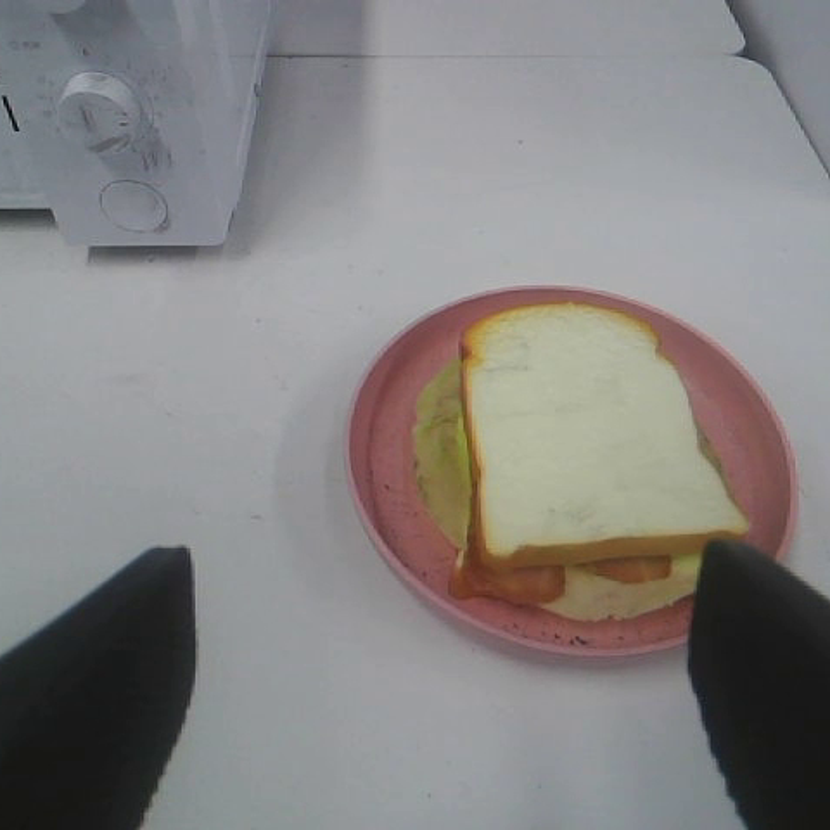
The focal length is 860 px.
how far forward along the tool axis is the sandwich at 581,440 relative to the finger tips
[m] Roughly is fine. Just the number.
0.24

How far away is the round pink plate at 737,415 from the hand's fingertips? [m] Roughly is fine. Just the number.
0.35

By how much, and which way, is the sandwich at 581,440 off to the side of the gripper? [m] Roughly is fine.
right: 0.07

